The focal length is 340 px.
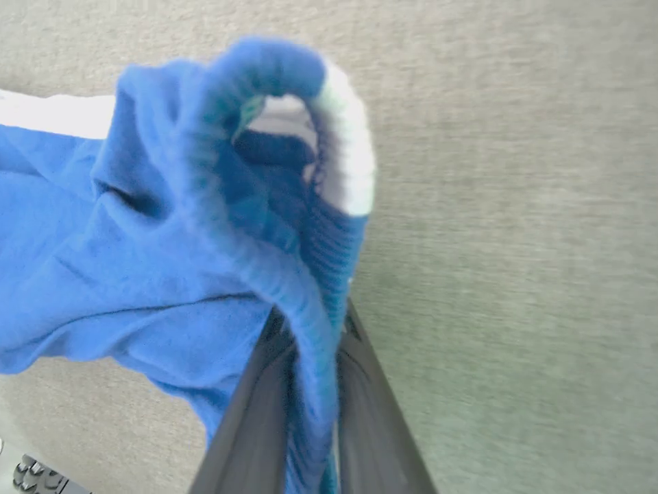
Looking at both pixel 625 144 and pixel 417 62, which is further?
pixel 417 62

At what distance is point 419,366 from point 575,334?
0.049 meters

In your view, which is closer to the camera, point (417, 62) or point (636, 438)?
point (636, 438)

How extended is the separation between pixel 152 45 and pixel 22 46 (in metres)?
0.137

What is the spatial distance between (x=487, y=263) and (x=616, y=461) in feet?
0.236

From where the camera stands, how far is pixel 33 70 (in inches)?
8.52

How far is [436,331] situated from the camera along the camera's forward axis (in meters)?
0.117

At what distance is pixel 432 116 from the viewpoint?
12.5cm

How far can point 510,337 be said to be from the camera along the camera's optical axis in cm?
11.0

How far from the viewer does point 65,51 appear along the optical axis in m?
0.207

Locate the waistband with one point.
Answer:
(288, 274)

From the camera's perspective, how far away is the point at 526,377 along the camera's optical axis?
0.351 feet

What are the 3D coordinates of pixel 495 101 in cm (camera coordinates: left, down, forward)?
(-5.7, -4.9, 11.9)

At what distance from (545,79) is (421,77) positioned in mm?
40

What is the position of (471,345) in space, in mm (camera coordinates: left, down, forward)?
(-48, 33, 113)

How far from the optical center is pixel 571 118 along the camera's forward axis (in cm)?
11.2

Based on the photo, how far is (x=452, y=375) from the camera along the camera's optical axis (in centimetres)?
11.3
